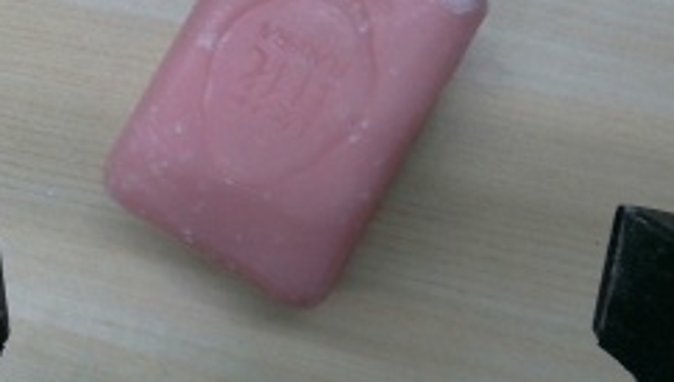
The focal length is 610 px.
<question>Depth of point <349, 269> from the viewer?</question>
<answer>14.7 centimetres</answer>
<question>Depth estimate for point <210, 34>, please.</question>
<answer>11.8 centimetres</answer>
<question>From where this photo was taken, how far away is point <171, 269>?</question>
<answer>14.6 centimetres</answer>
